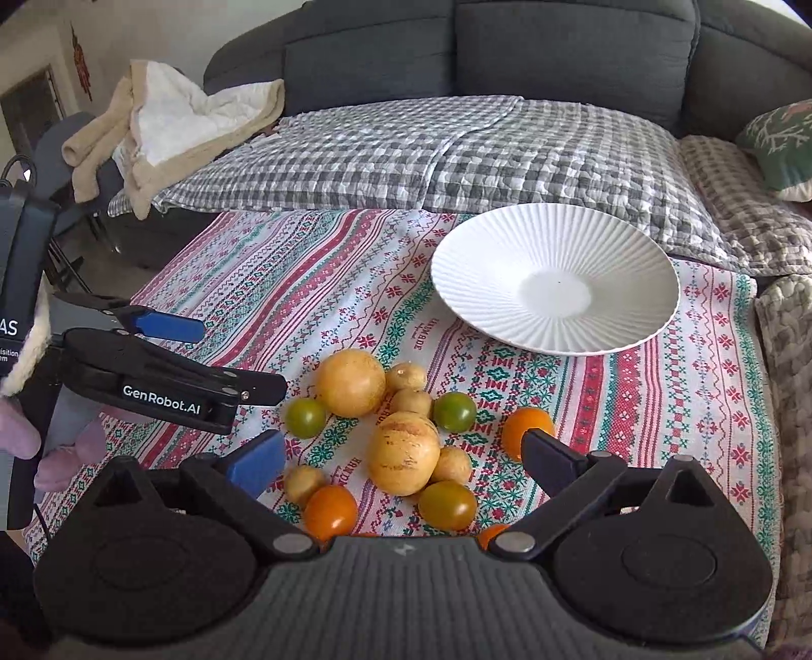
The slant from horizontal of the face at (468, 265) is 29 degrees.
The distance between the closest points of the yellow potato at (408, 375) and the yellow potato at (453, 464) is 5.5 centimeters.
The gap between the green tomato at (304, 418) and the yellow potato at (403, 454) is 5.9 centimeters.
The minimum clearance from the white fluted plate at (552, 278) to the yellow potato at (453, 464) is 7.4 centimeters.
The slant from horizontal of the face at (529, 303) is 8 degrees.
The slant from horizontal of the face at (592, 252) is 24 degrees.
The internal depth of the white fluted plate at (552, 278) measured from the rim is 3.4 centimeters.
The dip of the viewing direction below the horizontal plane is 44 degrees.
